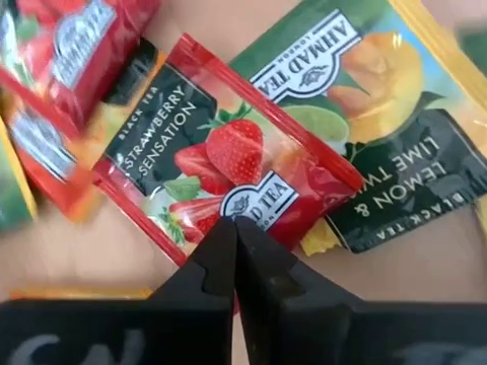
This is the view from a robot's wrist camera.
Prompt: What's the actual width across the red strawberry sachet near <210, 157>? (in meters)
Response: 0.070m

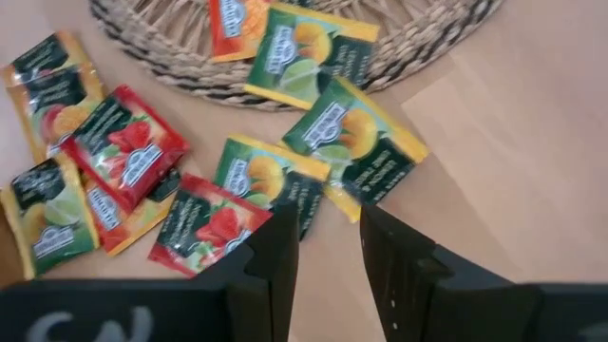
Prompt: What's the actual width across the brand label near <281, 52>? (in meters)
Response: 0.018m

